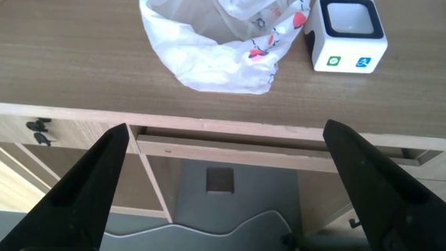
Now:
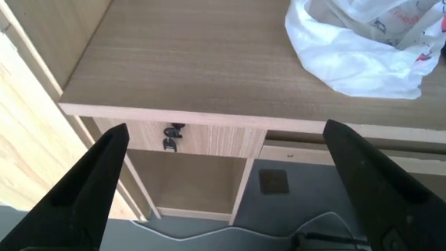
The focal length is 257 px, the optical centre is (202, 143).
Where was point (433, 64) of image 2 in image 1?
[275, 59]
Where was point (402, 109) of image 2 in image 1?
[248, 104]
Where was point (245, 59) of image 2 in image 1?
[112, 55]
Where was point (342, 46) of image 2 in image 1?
[182, 41]
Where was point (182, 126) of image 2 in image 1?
[48, 120]
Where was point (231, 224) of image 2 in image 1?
[171, 222]
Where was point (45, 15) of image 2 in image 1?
out of view
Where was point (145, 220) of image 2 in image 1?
hidden
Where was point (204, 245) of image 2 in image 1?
[143, 242]
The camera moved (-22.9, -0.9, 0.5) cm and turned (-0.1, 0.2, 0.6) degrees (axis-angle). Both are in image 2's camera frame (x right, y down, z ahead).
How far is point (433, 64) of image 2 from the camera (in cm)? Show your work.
Same point in image 1: (275, 59)
Lens distortion: small
With the camera's turn undone = (275, 59) rotated by (0.1, -0.2, -0.6) degrees = (273, 58)
Disparity in x = 273 − 433 = -160 px
Pixels from centre = 273 − 202 = 71 px
Depth = (focal length × move right − pixels from centre × move ahead) / disparity = (257 × (-22.9) − 71 × 0.5) / (-160) = (-5885.3 − 35.5) / (-160) = -5920.8 / (-160) = 37.0 cm
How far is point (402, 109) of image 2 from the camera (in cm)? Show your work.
Same point in image 1: (248, 104)
Lens distortion: small
With the camera's turn undone = (248, 104) rotated by (0.1, -0.2, -0.6) degrees = (247, 103)
Disparity in x = 247 − 402 = -155 px
Pixels from centre = 247 − 202 = 45 px
Depth = (focal length × move right − pixels from centre × move ahead) / disparity = (257 × (-22.9) − 45 × 0.5) / (-155) = (-5885.3 − 22.5) / (-155) = -5907.8 / (-155) = 38.1 cm
